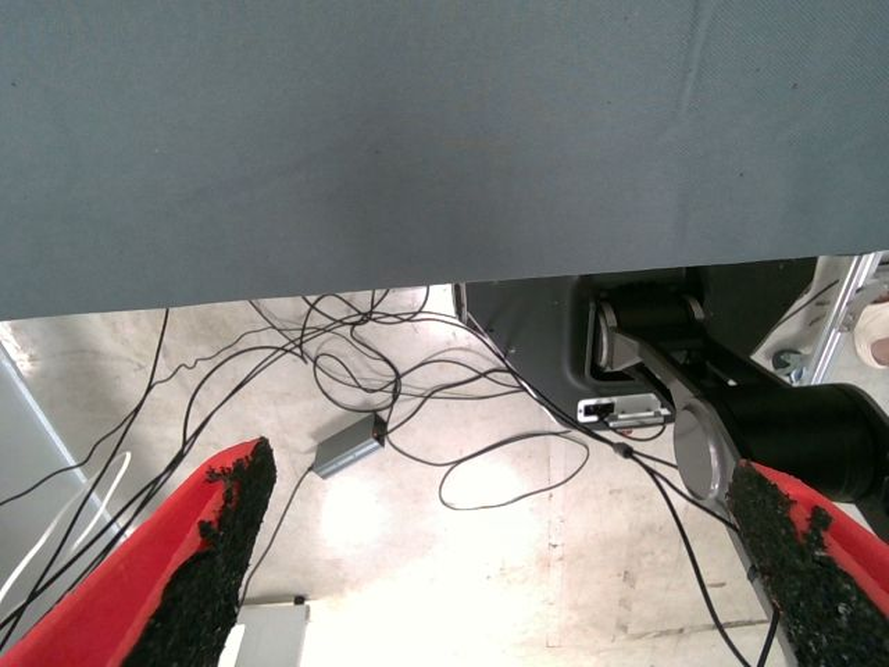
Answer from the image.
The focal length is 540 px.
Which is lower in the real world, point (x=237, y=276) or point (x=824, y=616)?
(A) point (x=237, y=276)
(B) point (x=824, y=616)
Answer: A
